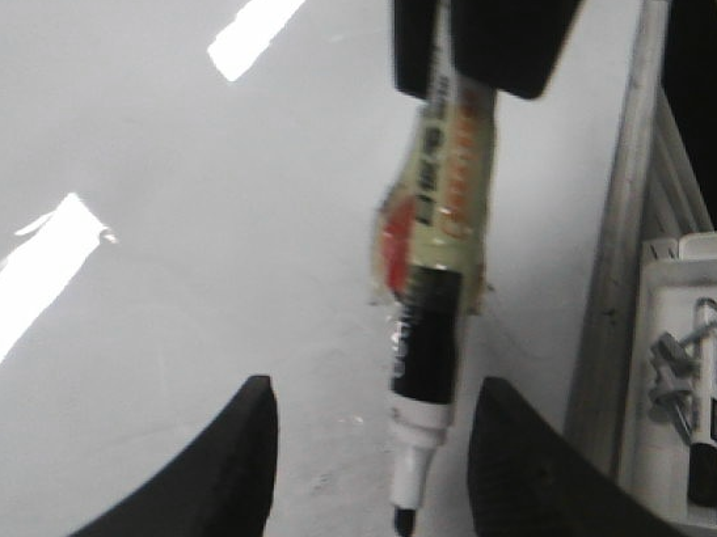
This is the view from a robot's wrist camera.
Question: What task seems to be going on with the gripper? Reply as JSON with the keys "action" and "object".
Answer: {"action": "picking up or placing", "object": "pen-like item"}

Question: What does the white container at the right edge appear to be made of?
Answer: Plastic

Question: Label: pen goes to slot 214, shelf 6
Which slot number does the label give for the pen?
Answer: The label gives slot 214 for the pen.

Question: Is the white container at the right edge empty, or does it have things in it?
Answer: It has things in it.

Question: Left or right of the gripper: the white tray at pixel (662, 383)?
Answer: Going by the photo, right.

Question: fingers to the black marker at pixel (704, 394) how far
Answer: The gap is 14in.

